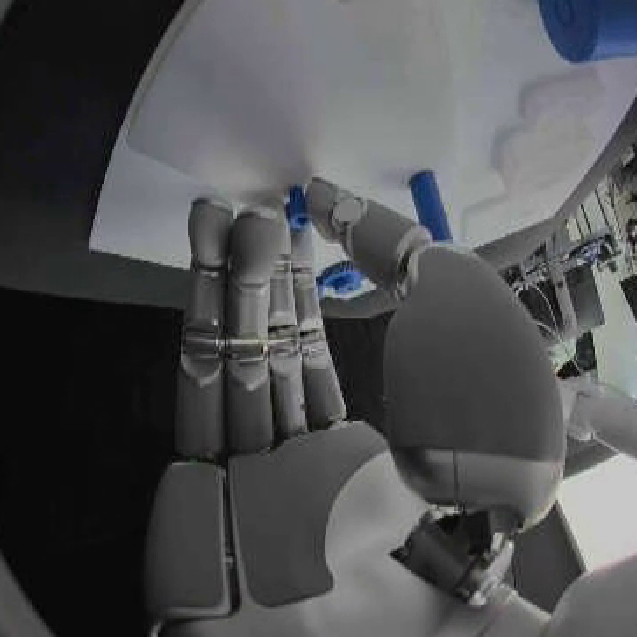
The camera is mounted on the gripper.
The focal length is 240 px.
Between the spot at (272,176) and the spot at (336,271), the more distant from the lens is the spot at (336,271).
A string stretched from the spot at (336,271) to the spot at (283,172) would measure 16.2 cm.
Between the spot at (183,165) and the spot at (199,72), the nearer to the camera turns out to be the spot at (199,72).
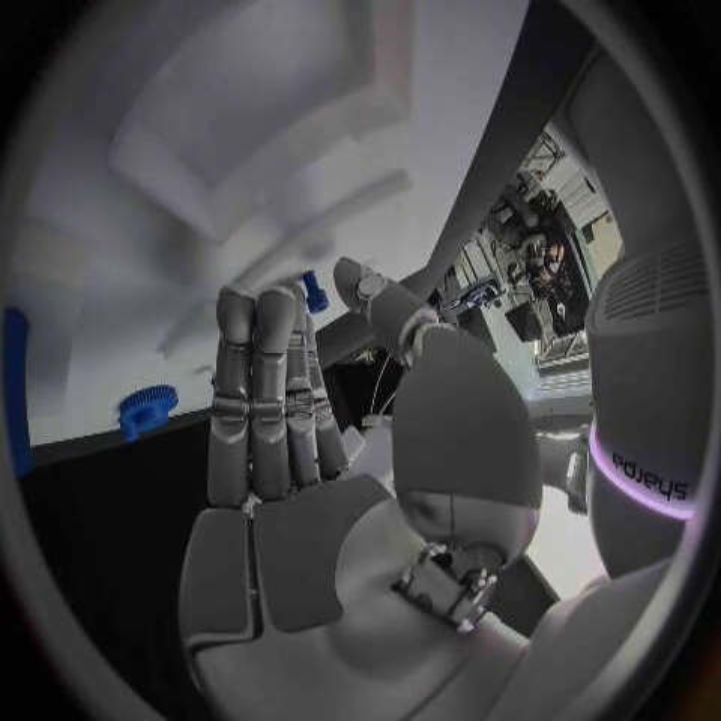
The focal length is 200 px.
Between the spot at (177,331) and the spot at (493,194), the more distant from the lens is the spot at (493,194).
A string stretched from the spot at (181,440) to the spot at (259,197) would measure 90.7 cm.
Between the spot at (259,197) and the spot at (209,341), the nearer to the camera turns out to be the spot at (259,197).
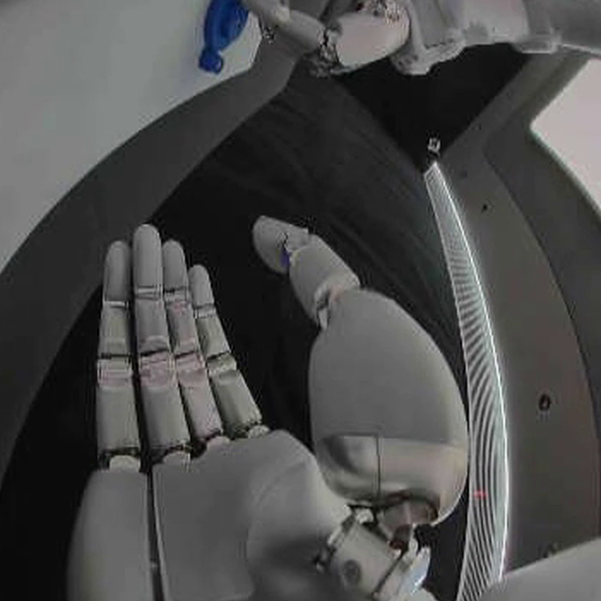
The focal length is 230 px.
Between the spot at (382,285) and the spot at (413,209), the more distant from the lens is the spot at (413,209).
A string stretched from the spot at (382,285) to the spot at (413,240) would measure 70.3 cm.
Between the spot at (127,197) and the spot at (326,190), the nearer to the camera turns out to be the spot at (127,197).
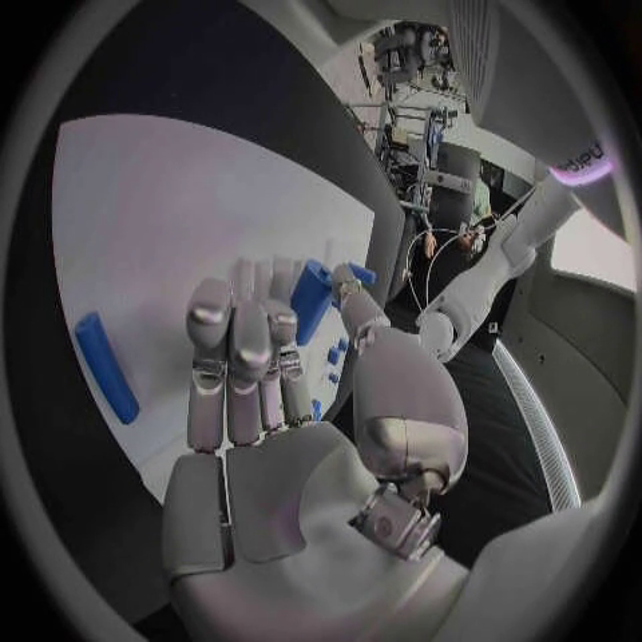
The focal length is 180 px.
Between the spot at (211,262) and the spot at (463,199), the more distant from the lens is the spot at (463,199).
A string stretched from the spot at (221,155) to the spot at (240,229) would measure 4.0 cm.
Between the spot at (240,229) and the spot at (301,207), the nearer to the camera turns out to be the spot at (240,229).
